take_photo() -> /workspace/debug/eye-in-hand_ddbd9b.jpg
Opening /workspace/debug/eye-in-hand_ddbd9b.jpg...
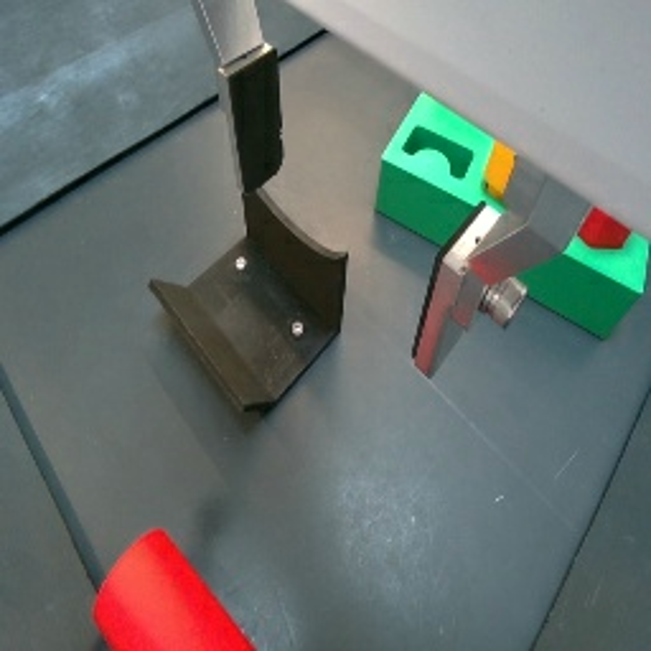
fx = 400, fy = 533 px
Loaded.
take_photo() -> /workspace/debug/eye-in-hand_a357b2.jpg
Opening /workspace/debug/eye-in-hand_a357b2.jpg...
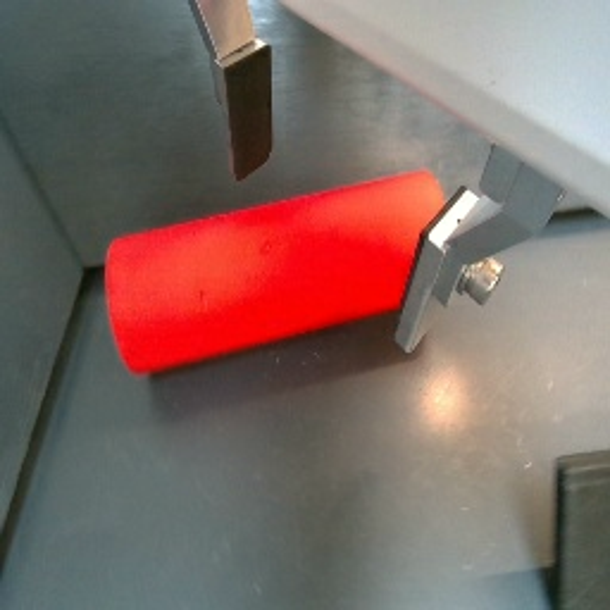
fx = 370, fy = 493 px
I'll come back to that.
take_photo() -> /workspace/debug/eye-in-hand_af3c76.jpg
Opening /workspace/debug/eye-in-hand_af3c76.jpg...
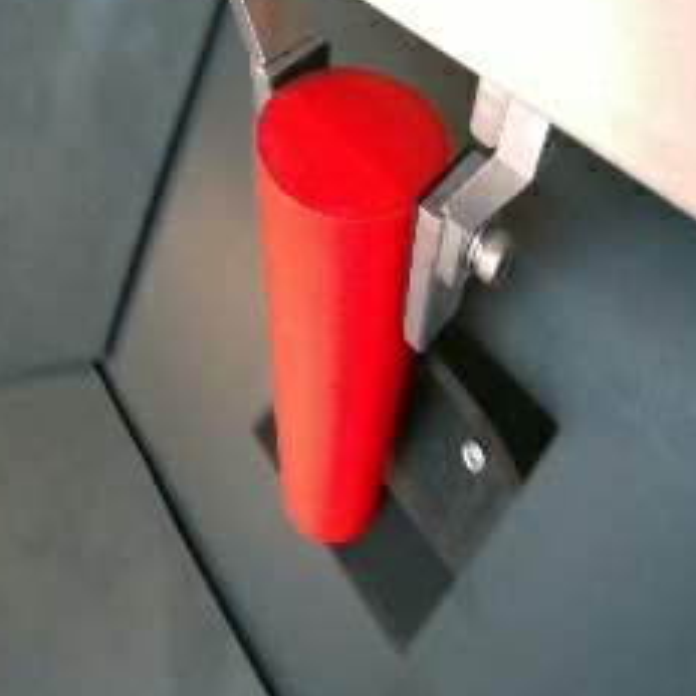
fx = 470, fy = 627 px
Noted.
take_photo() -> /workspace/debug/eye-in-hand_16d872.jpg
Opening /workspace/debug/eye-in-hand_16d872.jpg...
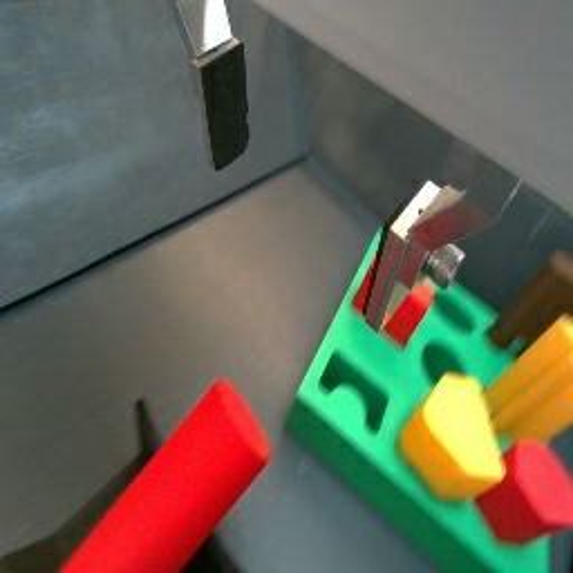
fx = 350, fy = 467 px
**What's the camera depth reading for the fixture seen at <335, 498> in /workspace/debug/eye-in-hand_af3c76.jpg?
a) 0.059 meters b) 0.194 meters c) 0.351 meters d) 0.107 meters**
b)

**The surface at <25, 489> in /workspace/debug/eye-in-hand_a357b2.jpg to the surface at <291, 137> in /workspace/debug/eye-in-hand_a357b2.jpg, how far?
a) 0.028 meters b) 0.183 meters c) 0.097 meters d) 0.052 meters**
b)

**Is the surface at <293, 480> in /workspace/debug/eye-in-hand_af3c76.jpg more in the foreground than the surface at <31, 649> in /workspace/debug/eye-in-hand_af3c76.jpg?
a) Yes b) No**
a)

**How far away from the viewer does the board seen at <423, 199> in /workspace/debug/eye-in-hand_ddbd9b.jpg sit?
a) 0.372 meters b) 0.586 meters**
a)

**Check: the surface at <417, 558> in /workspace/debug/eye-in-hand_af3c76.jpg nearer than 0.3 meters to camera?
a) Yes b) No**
a)

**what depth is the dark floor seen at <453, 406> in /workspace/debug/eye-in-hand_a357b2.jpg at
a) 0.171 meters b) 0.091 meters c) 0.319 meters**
a)

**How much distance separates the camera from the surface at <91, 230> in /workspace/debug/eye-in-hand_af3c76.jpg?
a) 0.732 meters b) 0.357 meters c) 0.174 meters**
b)

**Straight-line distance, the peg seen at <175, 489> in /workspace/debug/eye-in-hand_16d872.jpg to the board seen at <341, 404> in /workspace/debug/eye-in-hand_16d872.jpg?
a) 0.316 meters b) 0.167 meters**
b)

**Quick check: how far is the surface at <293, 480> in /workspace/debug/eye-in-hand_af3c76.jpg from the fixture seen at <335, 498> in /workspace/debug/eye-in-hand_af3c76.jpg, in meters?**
0.019 meters.

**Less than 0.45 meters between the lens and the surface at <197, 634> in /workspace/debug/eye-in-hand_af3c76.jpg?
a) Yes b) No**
a)

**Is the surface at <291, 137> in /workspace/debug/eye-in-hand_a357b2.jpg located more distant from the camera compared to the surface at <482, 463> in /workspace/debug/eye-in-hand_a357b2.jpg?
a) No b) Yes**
b)

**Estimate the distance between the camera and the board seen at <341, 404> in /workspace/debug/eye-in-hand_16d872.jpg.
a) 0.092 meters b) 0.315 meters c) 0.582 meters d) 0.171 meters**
b)

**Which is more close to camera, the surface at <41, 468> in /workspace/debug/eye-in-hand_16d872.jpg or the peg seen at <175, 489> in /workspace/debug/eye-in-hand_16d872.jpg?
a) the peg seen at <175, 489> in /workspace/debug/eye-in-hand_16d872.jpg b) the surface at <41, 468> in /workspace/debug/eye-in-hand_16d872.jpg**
a)

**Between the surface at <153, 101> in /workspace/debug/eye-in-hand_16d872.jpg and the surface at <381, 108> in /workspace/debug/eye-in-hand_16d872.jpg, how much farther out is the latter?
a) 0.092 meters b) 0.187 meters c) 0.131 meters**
a)

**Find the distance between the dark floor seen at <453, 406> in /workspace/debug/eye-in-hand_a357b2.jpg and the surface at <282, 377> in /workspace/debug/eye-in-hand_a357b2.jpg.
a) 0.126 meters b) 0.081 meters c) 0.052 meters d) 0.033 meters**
b)

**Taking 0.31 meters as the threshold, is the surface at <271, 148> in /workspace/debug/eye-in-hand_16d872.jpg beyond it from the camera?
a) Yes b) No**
a)

